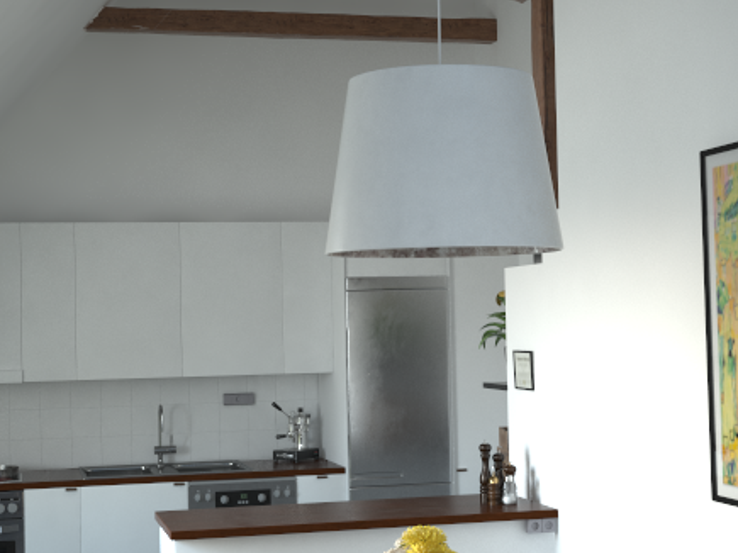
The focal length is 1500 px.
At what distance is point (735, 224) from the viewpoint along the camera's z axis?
15.8 feet

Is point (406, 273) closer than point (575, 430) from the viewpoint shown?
No

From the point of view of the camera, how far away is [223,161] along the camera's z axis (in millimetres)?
9375

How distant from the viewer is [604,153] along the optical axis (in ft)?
19.6

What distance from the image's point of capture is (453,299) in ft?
29.2

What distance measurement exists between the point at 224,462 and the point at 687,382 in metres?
4.54

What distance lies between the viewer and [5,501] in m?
8.29

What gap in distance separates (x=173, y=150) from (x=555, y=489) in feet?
12.5

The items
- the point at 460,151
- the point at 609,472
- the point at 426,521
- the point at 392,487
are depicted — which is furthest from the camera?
the point at 392,487

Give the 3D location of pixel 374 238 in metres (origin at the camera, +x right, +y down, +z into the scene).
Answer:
(0.01, -0.10, 4.12)

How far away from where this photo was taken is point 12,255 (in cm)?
862

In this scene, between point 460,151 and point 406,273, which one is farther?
point 406,273

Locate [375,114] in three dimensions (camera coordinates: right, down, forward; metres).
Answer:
(0.02, -0.45, 4.19)

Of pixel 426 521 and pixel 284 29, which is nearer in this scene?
pixel 426 521

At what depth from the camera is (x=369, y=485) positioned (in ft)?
28.6

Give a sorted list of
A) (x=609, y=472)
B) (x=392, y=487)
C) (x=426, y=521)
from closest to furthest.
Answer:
(x=609, y=472), (x=426, y=521), (x=392, y=487)

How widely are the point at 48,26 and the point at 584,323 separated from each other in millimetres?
3049

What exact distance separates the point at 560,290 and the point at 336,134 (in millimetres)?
3370

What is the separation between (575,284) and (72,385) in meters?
3.91

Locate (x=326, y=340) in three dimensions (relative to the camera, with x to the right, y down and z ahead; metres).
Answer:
(-0.25, 0.38, 9.01)

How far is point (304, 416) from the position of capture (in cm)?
927

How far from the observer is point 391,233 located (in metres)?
4.10

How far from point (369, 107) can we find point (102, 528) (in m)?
4.81
